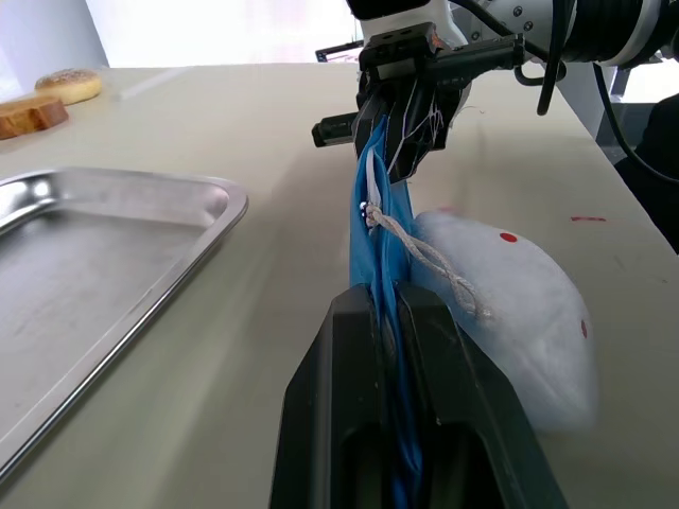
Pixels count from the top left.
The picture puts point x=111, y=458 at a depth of 0.157 m.
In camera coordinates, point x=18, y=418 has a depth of 0.169 m.
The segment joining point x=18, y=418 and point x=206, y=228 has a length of 0.150 m.
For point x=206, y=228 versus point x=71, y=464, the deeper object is point x=206, y=228.
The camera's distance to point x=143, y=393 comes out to 0.180 m.
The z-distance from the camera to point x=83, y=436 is 0.165 m.
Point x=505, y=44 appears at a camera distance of 0.196 m.
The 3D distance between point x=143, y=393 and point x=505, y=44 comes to 0.230 m.
